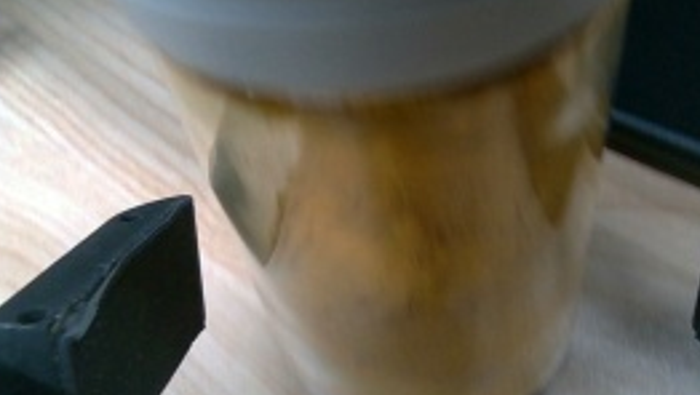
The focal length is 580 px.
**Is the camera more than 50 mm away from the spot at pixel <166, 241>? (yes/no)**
Yes

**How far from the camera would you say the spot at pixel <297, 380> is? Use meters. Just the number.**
0.141

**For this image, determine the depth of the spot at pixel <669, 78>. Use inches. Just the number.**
6.3

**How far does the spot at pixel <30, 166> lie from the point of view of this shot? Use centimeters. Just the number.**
19.0

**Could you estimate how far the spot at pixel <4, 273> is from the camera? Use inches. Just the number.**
6.7

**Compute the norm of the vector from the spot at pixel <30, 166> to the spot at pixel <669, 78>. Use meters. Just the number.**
0.196

